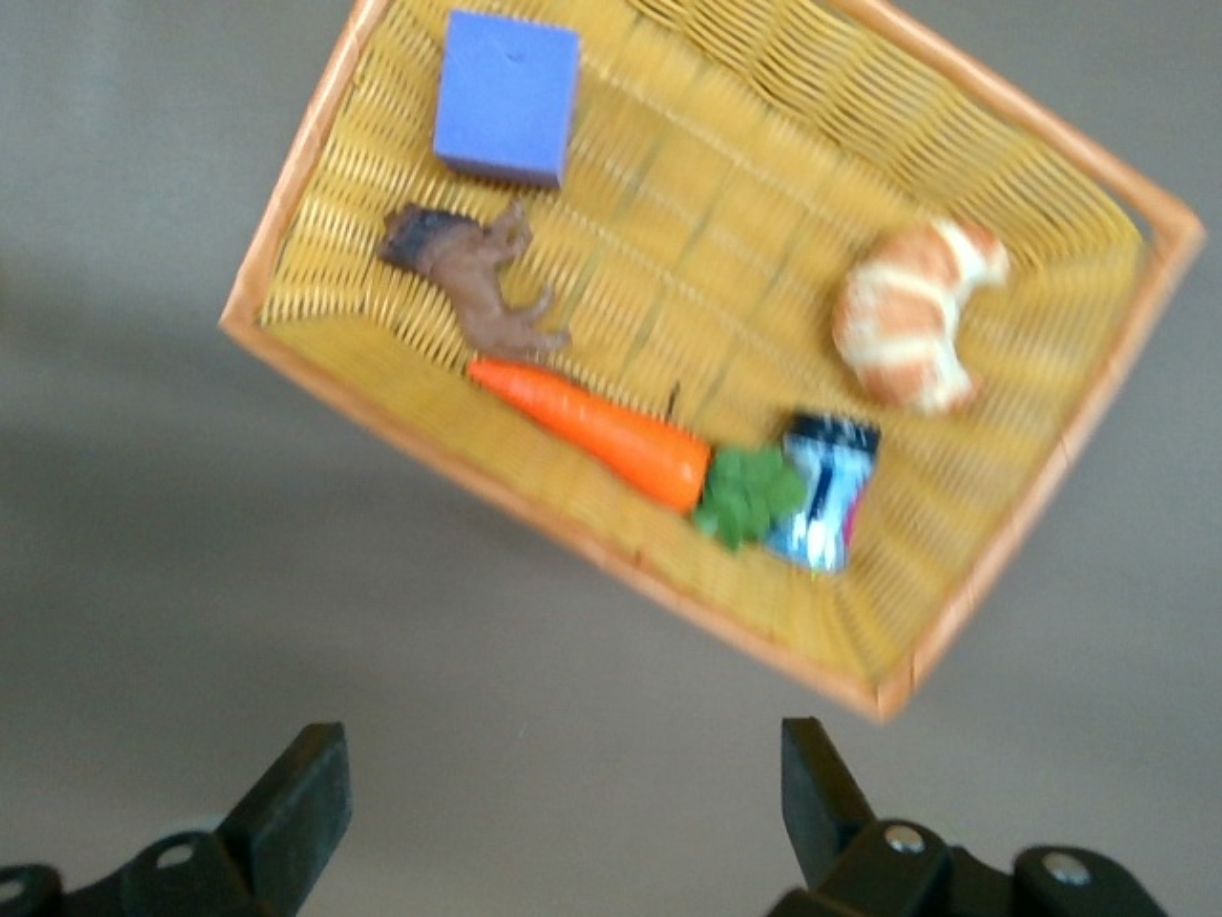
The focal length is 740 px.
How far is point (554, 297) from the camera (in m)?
0.400
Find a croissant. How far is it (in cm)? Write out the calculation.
Pixel: (919, 316)
Edges: (887, 402), (943, 219)
Apparent span = √((943 - 887)² + (402 - 219)²) = 191 px
True span ≈ 9.4 cm
Depth = focal length · true span / apparent span = 740 · 9.4 / 191 = 36.4 cm
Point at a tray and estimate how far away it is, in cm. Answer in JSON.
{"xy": [308, 230], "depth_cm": 34.9}
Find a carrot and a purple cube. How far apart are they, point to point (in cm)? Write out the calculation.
Carrot: pixel (600, 436), depth ≈ 39.1 cm
Purple cube: pixel (506, 96), depth ≈ 33.1 cm
Offset across the image ≈ 15.7 cm
Depth offset = 39.1 - 33.1 = 6.0 cm
Distance = √(offset across the image² + depth offset²) = √(15.7² + 6.0²) = 16.8 cm
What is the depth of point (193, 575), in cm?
41.4
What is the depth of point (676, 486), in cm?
38.9
